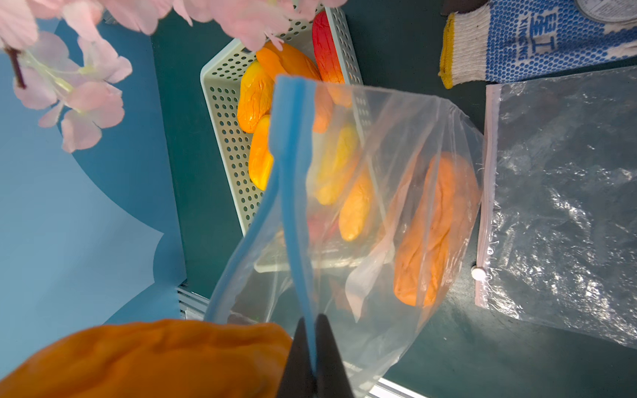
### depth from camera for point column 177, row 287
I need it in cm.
Depth: 73.1 cm.

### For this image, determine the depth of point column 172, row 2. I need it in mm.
114 mm or so.

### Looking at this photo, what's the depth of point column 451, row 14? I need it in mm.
The depth is 285 mm.

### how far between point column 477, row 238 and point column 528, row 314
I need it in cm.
Approximately 9.9 cm.

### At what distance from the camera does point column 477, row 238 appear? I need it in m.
It's roughly 0.326 m from the lens.

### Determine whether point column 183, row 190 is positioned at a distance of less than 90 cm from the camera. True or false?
True

